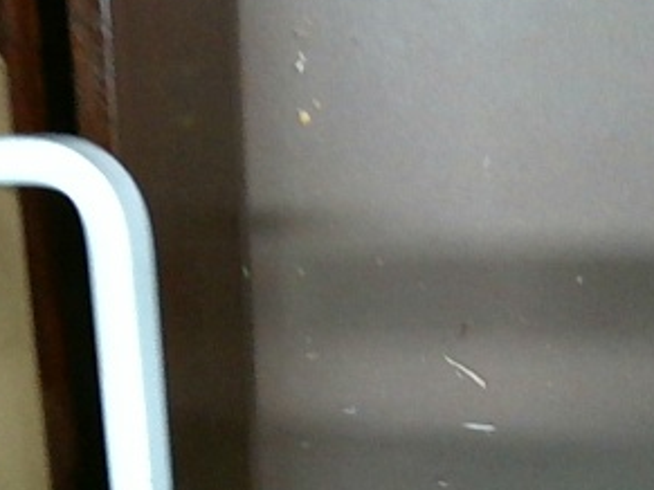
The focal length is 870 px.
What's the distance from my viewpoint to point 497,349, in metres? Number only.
0.305
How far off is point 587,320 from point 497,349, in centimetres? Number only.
3.1
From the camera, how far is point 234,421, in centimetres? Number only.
29.8
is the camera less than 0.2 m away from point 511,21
nope
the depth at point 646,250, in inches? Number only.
11.5
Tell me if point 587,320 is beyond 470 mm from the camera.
nope
